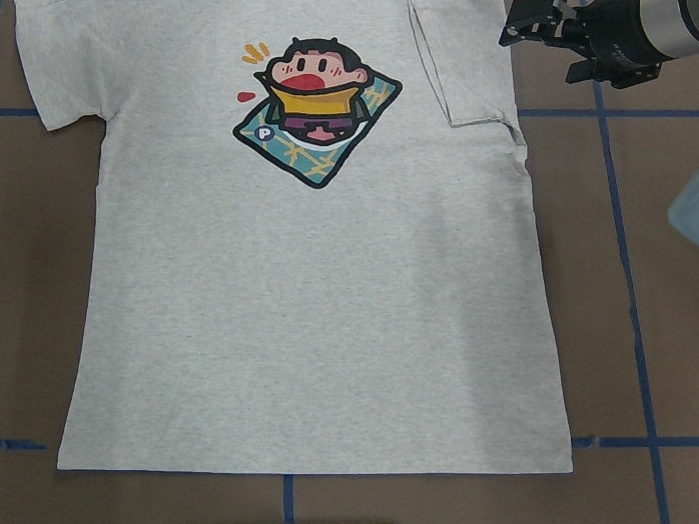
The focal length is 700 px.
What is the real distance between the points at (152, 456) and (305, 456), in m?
0.16
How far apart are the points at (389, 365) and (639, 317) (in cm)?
30.0
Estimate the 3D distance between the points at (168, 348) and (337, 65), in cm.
41.7
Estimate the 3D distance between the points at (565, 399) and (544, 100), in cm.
37.4
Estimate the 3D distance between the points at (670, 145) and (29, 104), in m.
0.82
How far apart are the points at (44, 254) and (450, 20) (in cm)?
60.0
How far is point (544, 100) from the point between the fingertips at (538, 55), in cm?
17.4
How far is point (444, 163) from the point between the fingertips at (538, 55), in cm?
18.4
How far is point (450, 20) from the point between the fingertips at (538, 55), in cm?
22.2
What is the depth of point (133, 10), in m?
0.95
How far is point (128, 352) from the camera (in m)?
0.79
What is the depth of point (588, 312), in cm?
81.4
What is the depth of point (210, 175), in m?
0.86
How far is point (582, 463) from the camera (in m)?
0.75
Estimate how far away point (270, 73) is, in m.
0.92
